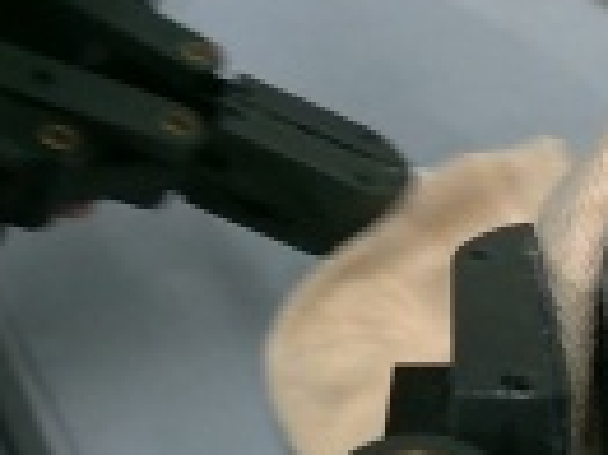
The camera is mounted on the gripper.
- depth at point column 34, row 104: 0.175 metres
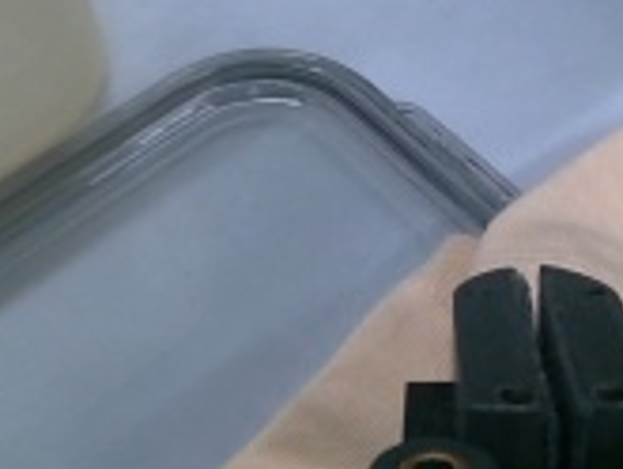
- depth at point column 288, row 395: 0.144 metres
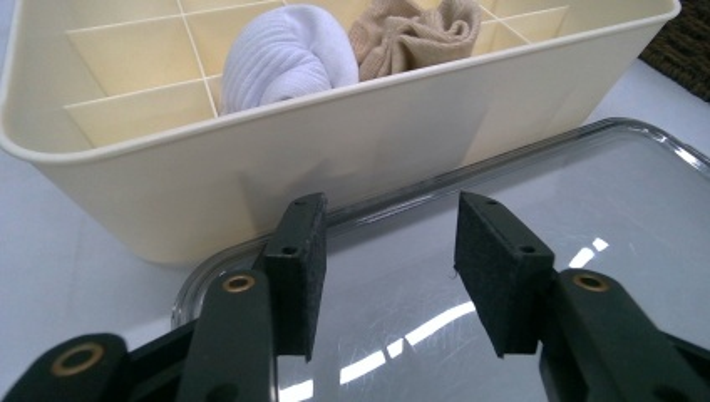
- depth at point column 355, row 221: 0.180 metres
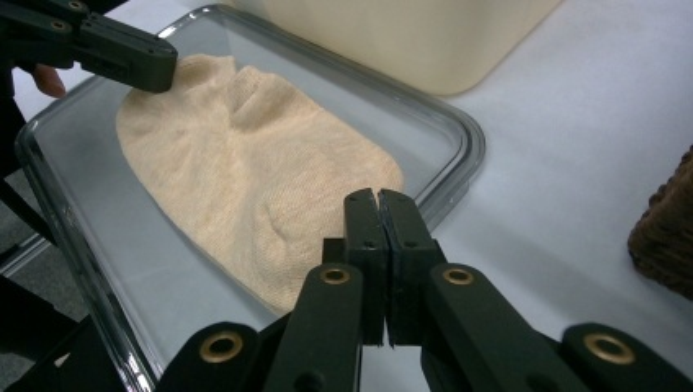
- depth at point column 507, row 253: 0.149 metres
